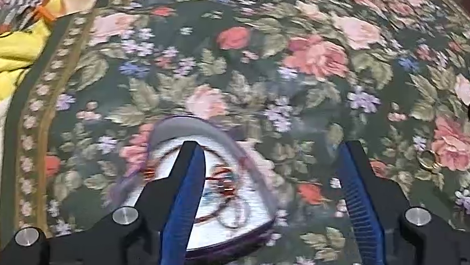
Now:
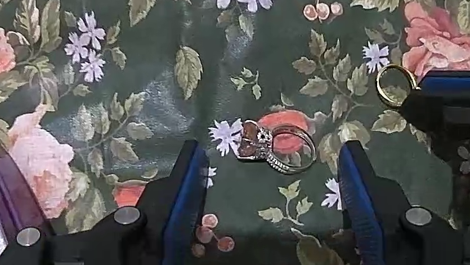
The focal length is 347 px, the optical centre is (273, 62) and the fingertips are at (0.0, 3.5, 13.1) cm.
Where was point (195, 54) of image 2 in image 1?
[340, 128]
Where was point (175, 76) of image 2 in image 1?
[329, 136]
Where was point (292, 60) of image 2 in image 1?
[381, 138]
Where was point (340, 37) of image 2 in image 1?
[403, 131]
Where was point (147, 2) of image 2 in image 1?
[318, 98]
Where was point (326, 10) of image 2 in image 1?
[398, 116]
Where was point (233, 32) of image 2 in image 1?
[357, 120]
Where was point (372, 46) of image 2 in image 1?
[418, 137]
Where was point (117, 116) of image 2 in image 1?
[298, 151]
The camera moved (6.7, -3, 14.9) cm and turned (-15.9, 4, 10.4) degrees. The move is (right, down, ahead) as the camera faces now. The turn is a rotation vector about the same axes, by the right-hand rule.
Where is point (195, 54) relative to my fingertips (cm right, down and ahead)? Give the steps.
Same point in image 1: (340, 128)
Lens distortion: small
With the camera's turn undone = (340, 128) rotated by (15.9, -4, -10.4) degrees = (317, 20)
Parallax in x = 317 - 195 = 122 px
Pixels from centre = 317 - 273 = 44 px
Depth = (focal length * move right - pixels from centre * move ahead) / parallax = (347 * 6.7 - 44 * 14.9) / 122 = (2324.9 - 655.6) / 122 = 1669.3 / 122 = 13.7 cm
Right of the camera = (x - centre x) * depth / focal length = (195 - 273) * 13.7 / 347 = -3.1 cm
Down from the camera = (y - centre y) * depth / focal length = (54 - 62) * 13.7 / 347 = -0.3 cm
From the fingertips = (right, down, depth) - fingertips = (-3.1, -0.3, 13.7) - (0.0, 3.5, 13.1) = (-3.1, -3.8, 0.6) cm
Would the fingertips close on that exact spot? no
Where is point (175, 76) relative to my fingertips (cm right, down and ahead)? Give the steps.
Same point in image 1: (329, 136)
Lens distortion: small
With the camera's turn undone = (329, 136) rotated by (15.9, -4, -10.4) degrees = (307, 30)
Parallax in x = 307 - 175 = 132 px
Pixels from centre = 307 - 273 = 34 px
Depth = (focal length * move right - pixels from centre * move ahead) / parallax = (347 * 6.7 - 34 * 14.9) / 132 = (2324.9 - 506.6) / 132 = 1818.3 / 132 = 13.8 cm
Right of the camera = (x - centre x) * depth / focal length = (175 - 273) * 13.8 / 347 = -3.9 cm
Down from the camera = (y - centre y) * depth / focal length = (76 - 62) * 13.8 / 347 = 0.6 cm
From the fingertips = (right, down, depth) - fingertips = (-3.9, 0.6, 13.8) - (0.0, 3.5, 13.1) = (-3.9, -2.9, 0.7) cm
Would the fingertips close on that exact spot? no
